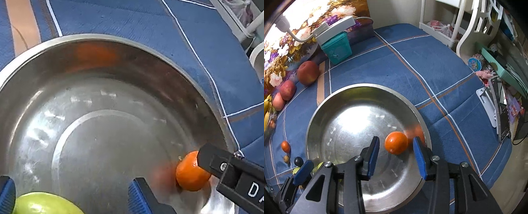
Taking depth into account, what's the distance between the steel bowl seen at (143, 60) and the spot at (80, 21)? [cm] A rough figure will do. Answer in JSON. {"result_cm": 8}
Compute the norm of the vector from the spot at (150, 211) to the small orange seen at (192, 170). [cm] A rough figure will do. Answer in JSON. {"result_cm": 12}
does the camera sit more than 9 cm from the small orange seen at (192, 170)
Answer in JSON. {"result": true}
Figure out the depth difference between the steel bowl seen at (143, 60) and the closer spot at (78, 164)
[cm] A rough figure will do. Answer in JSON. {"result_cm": 5}
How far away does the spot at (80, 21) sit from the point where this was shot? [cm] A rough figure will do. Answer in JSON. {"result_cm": 24}
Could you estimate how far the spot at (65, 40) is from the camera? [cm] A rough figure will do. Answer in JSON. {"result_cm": 18}
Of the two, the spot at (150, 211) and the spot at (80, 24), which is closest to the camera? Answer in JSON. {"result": "spot at (150, 211)"}
